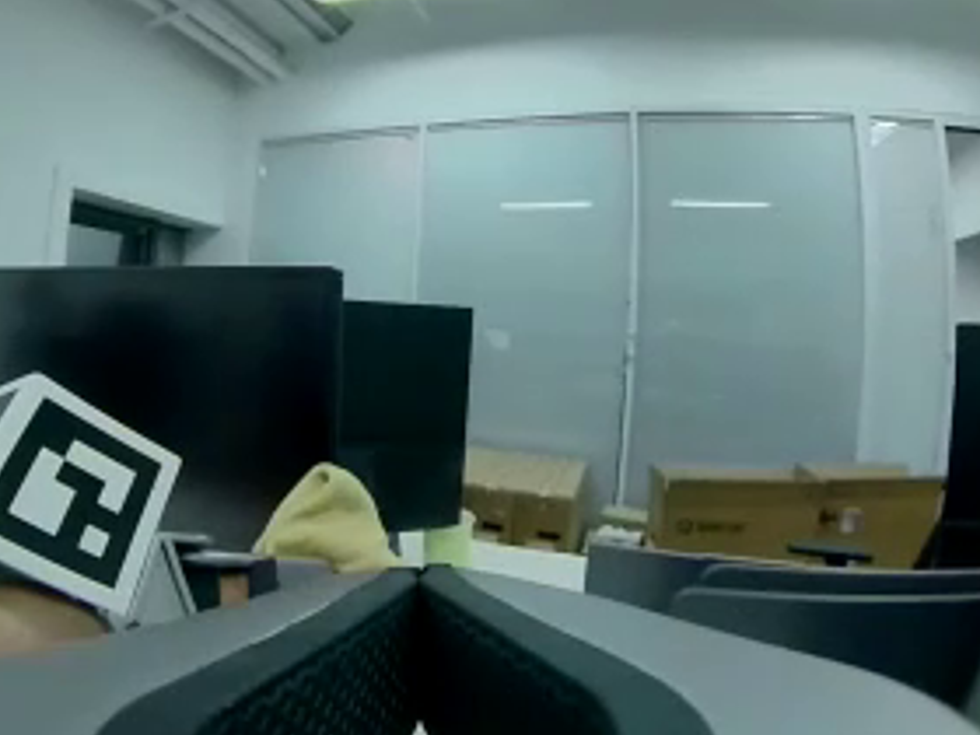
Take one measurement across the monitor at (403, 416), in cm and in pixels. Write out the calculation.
Real size ≈ 37.2 cm
Opposite edges: (397, 530), (409, 306)
Size in the image = √((409 − 397)² + (530 − 306)²) = 224 px
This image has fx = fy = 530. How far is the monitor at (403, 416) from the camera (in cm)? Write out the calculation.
Distance = focal length × real size / size in the image = 530 × 37.2 / 224 = 88.0 cm
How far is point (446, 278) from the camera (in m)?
2.93
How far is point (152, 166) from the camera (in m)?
2.85
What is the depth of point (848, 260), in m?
2.25
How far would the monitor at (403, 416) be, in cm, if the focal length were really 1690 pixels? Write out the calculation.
Distance = focal length × real size / size in the image = 1690 × 37.2 / 224 = 280.7 cm
